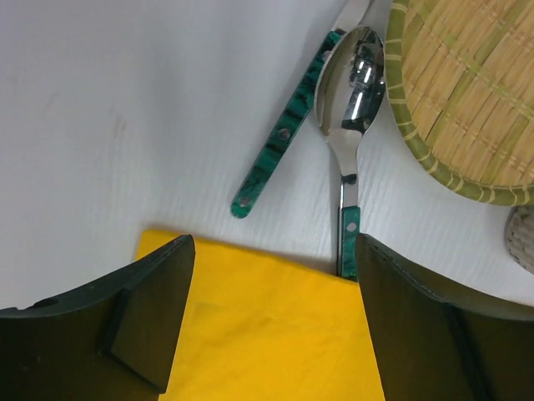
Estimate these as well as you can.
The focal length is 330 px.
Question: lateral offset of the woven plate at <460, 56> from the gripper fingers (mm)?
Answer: right by 105 millimeters

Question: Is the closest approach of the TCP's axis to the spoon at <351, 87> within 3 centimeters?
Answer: no

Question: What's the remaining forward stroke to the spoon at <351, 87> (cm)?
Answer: 7.6 centimeters

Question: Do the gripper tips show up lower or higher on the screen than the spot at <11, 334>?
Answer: higher

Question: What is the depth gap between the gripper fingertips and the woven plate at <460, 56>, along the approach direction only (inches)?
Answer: 3.9 inches

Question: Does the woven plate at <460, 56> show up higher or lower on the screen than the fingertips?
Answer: higher

